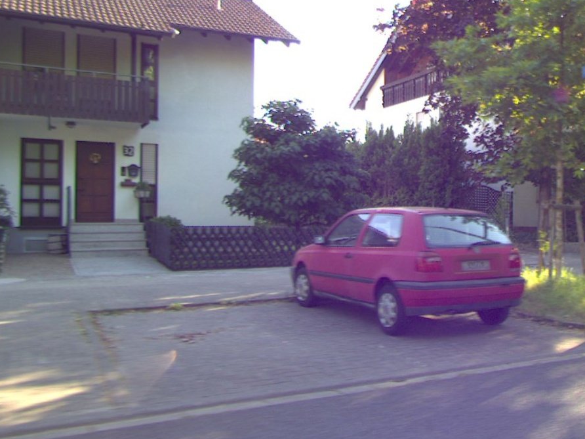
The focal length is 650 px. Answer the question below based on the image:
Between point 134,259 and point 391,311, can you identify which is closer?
point 391,311

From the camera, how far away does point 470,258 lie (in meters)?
6.97

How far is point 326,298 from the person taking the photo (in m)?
9.85

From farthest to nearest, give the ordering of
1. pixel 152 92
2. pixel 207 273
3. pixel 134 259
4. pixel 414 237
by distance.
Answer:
pixel 152 92, pixel 134 259, pixel 207 273, pixel 414 237

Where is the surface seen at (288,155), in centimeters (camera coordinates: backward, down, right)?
(-1558, -148, -6)

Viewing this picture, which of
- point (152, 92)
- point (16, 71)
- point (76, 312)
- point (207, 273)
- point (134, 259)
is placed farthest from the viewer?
point (152, 92)

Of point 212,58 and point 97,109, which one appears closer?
point 97,109

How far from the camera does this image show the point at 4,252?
1656cm

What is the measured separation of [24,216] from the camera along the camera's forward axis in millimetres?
17770

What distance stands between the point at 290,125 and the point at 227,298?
284 inches

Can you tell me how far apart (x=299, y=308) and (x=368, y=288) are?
5.48ft

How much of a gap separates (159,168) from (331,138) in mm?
5377

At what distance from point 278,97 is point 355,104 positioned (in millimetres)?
19137

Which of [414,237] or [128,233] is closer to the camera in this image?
[414,237]

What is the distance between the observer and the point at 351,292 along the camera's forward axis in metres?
8.17

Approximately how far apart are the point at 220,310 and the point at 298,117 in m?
8.10

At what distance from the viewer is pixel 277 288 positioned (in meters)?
10.5

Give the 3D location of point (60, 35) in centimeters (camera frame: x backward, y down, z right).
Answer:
(-1786, -461, -590)

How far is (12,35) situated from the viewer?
57.5ft

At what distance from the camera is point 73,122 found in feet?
59.3

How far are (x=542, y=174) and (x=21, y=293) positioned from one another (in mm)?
13962

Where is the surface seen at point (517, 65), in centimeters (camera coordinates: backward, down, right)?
(-843, -202, 308)

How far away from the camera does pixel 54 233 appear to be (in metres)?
17.4
